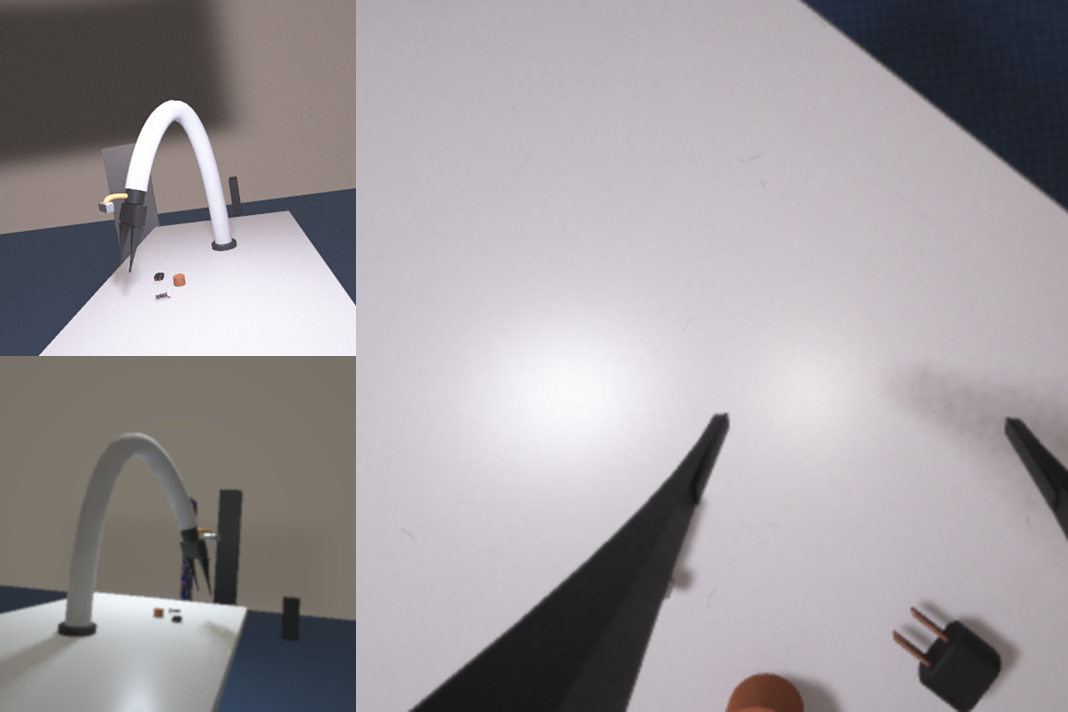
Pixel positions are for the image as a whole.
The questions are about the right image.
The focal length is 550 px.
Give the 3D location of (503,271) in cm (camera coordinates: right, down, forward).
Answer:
(-8.6, -3.7, 27.0)

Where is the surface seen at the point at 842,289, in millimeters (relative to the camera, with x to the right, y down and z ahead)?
(58, -29, 233)

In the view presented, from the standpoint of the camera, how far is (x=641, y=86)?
255 millimetres

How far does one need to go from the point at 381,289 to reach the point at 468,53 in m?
0.111

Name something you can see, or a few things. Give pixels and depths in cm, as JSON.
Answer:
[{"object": "plug", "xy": [955, 662], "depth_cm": 20.6}]

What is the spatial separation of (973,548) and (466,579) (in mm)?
222

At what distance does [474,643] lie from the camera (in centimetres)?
27.3

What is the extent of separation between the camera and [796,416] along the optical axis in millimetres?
238

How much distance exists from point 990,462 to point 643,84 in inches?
8.83

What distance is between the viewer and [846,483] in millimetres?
233

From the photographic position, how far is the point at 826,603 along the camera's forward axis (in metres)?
0.235

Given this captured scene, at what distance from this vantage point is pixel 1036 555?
8.38 inches

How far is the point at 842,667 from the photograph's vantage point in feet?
0.767

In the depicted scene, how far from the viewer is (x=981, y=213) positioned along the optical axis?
0.218 metres
